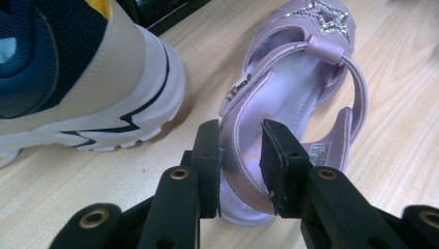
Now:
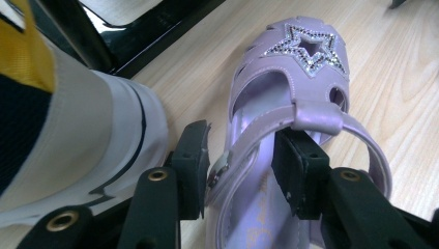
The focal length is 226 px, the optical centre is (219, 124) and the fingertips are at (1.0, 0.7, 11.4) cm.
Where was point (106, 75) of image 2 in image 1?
[140, 27]
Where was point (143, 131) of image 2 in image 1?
[166, 74]
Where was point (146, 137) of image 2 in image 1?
[168, 80]
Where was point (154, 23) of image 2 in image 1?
out of view
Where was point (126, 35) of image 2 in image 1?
[154, 1]
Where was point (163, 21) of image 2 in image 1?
out of view
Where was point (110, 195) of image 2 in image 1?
[136, 124]
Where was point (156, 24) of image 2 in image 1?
out of view
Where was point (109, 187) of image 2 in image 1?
[135, 116]
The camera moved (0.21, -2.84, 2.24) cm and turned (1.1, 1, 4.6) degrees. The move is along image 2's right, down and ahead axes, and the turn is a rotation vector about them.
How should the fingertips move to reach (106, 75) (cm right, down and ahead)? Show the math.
Same point in image 1: (140, 27)
Lens distortion: small
Without the rotation = (140, 27) rotated by (-1.1, -1, -4.6) degrees = (129, 38)
Parallax in y = 38 - 75 = -37 px
Pixels from centre = 38 - 124 = -86 px
Depth = (focal length · move down - pixels from centre · move ahead) / parallax = (226 · (-2.84) - (-86) · 2.24) / (-37) = (-641.84 - (-192.64)) / (-37) = -449.2 / (-37) = 12.1 cm
Right of the camera ≈ -6.2 cm
Down from the camera ≈ -2.7 cm
From the fingertips = (right, down, depth) - fingertips = (-6.2, -2.7, 12.1) - (1.0, 0.7, 11.4) = (-7.2, -3.4, 0.7) cm
If I closed now, would that point be between the fingertips? no
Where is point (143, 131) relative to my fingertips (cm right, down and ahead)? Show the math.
Same point in image 1: (166, 74)
Lens distortion: small
Without the rotation = (166, 74) rotated by (-1.1, -1, -4.6) degrees = (158, 83)
Parallax in y = 83 - 131 = -48 px
Pixels from centre = 83 - 124 = -41 px
Depth = (focal length · move down - pixels from centre · move ahead) / parallax = (226 · (-2.84) - (-41) · 2.24) / (-48) = (-641.84 - (-91.84)) / (-48) = -550 / (-48) = 11.5 cm
Right of the camera = (x - centre x) · depth / focal length = (143 - 219) · 11.5 / 226 = -3.9 cm
Down from the camera = (y - centre y) · depth / focal length = (131 - 124) · 11.5 / 226 = 0.4 cm
From the fingertips = (right, down, depth) - fingertips = (-3.9, 0.4, 11.5) - (1.0, 0.7, 11.4) = (-4.9, -0.3, 0.1) cm
If I closed now, would that point be between the fingertips? maybe
